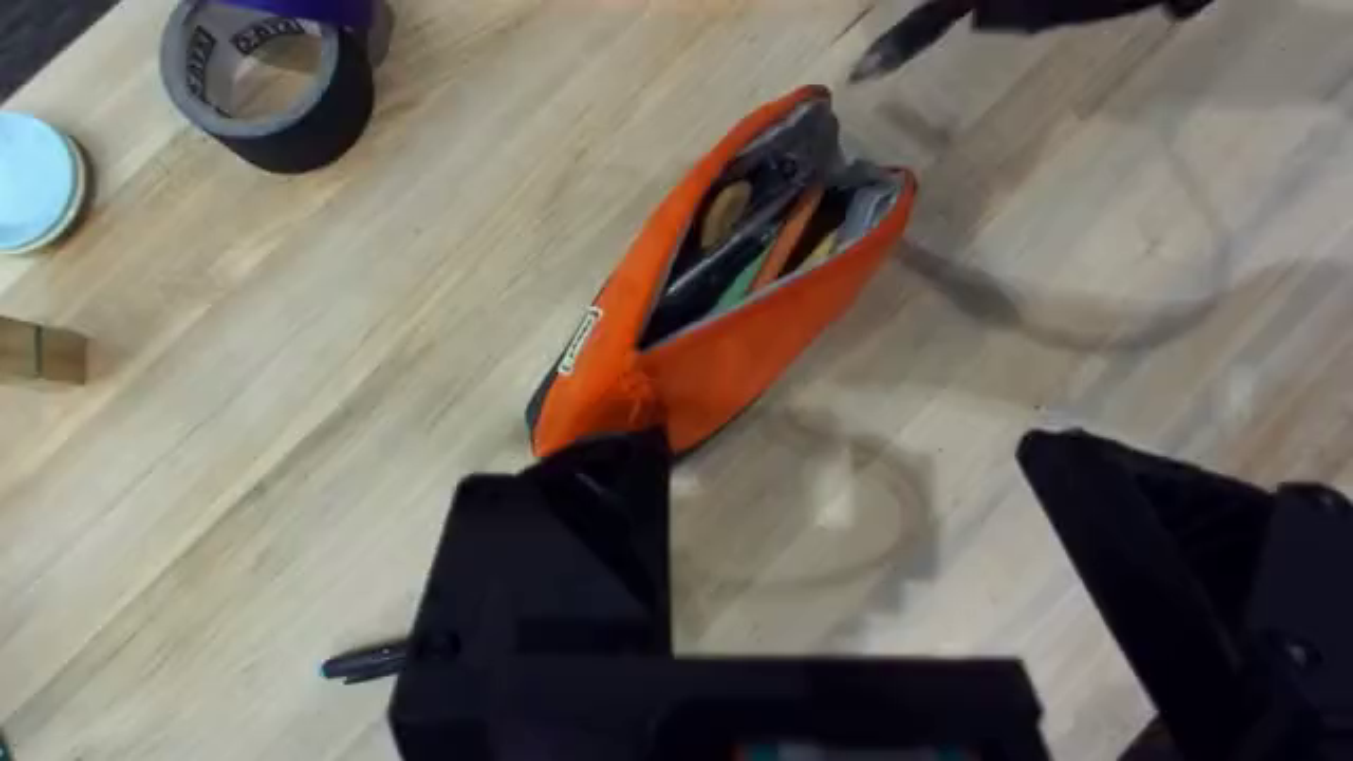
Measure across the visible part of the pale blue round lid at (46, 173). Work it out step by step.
True span ≈ 7.0 cm
Edges: (46, 123), (46, 248)
Span in pixels = 248 − 123 = 125 px
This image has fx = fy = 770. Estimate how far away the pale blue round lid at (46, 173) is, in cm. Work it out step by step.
Depth = focal length × true span / span in pixels = 770 × 7.0 / 125 = 43.1 cm
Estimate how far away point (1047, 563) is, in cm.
41.2
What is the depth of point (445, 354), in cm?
42.7
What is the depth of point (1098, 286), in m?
0.428
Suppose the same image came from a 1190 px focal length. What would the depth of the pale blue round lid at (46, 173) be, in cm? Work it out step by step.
Depth = focal length × true span / span in pixels = 1190 × 7.0 / 125 = 66.6 cm
